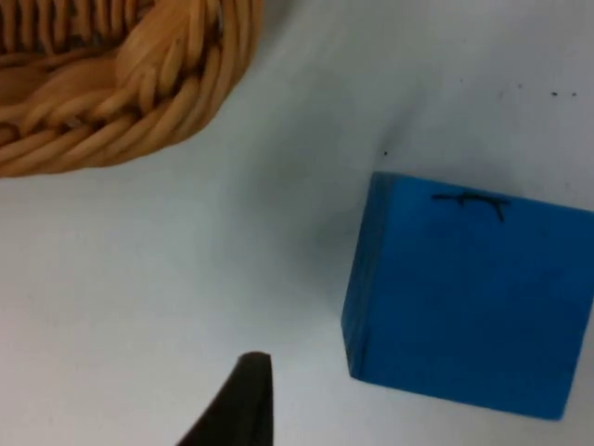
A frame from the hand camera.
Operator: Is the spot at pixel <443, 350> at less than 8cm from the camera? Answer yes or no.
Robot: no
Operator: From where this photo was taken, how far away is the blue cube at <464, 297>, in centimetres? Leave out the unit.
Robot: 12.9
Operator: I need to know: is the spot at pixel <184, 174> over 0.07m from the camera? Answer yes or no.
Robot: yes
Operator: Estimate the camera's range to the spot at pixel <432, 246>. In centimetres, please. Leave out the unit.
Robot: 12.8
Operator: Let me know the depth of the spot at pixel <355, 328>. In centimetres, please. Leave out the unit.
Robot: 14.0
